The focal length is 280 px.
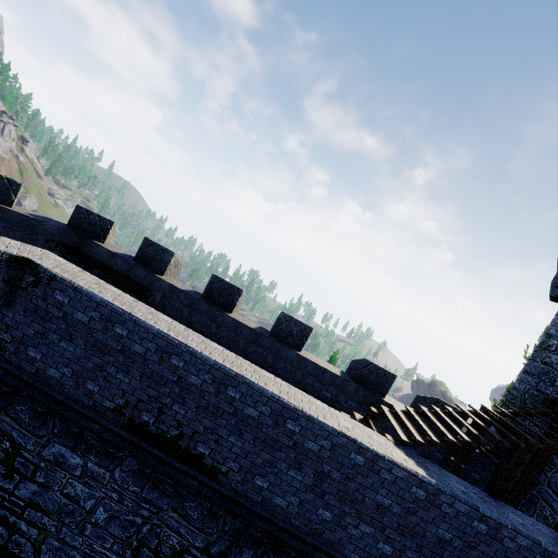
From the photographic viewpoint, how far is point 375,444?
6.46 m

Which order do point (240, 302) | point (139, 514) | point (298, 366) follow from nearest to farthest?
point (139, 514) → point (298, 366) → point (240, 302)

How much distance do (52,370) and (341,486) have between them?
7.16 m

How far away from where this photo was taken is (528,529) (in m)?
6.32

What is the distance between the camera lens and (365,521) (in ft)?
20.6

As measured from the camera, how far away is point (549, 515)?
29.5 ft

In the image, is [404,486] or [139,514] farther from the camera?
[139,514]

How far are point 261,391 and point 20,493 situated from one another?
7.04 meters

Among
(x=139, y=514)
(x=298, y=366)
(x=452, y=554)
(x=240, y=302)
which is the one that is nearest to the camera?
(x=452, y=554)

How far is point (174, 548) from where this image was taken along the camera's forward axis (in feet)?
23.1

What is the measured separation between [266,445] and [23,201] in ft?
349

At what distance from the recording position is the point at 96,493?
7105 millimetres

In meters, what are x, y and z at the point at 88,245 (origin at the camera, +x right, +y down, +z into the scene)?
(-7.17, -1.26, 10.50)

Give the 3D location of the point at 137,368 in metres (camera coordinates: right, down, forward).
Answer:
(-3.26, 2.05, 6.41)

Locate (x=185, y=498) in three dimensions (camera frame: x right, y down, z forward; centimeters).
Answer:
(-235, 549, 699)

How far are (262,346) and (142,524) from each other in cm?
569

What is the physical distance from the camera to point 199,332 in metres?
10.3

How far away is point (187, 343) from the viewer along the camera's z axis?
21.2 feet

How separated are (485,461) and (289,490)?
8.26 meters

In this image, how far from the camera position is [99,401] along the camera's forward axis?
6.49m

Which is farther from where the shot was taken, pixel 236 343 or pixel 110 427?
pixel 236 343

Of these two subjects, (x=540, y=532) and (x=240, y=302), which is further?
(x=240, y=302)

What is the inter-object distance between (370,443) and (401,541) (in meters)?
2.21
